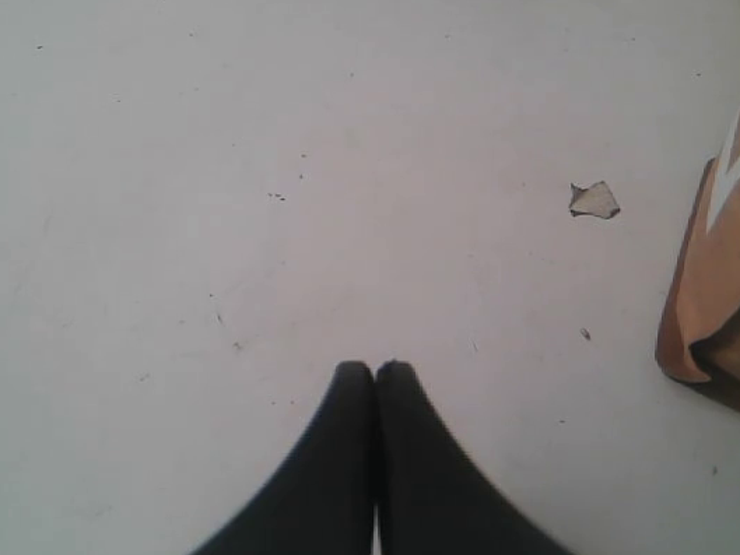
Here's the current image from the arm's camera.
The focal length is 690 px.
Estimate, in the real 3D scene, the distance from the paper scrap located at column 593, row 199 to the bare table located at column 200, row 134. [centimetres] 18.0
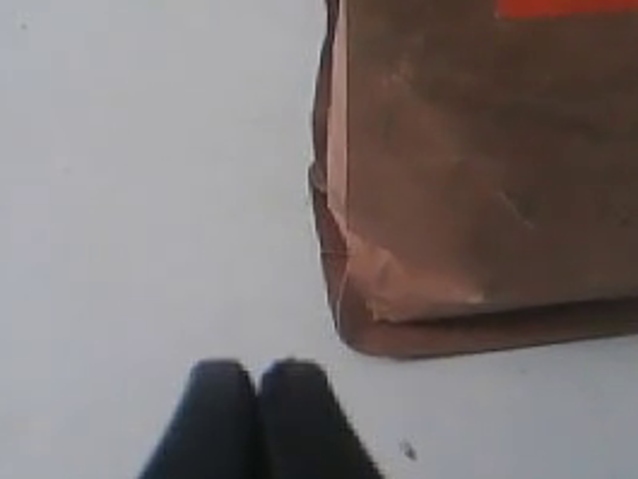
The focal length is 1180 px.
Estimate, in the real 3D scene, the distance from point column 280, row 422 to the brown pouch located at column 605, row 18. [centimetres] 13.3
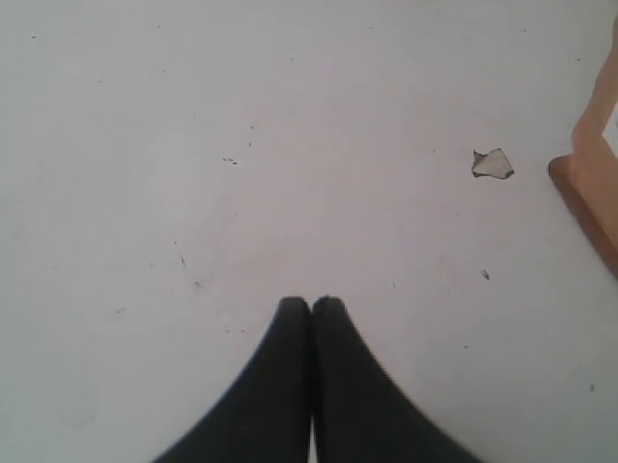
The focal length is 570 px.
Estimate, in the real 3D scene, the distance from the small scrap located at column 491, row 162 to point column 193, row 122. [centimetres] 15.9
